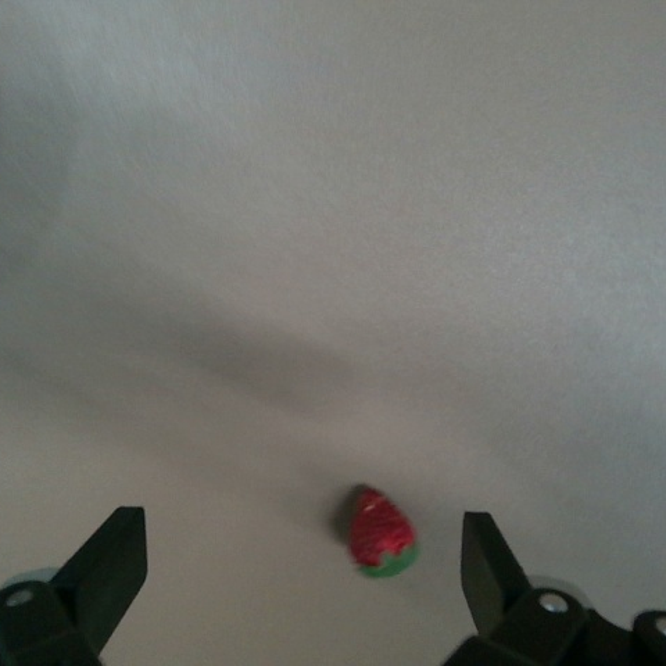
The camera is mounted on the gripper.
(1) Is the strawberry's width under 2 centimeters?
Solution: No
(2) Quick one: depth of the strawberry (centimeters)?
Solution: 23.6 centimeters
